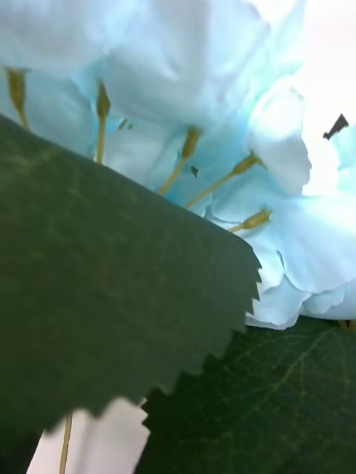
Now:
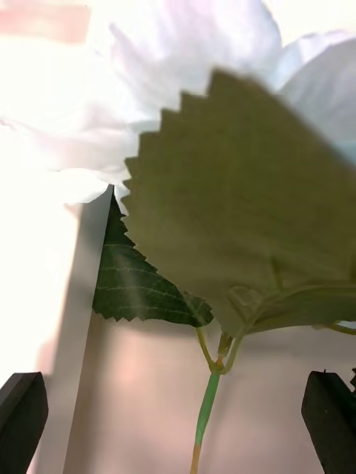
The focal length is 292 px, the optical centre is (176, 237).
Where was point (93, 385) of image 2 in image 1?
out of view
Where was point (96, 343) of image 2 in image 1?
out of view
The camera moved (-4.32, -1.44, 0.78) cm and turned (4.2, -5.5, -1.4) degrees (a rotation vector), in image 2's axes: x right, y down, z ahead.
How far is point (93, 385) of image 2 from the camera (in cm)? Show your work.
Match in image 1: out of view, so can't triangulate
Estimated depth ~ 14.4 cm
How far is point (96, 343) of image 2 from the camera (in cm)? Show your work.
Match in image 1: out of view, so can't triangulate
Estimated depth ~ 14.6 cm
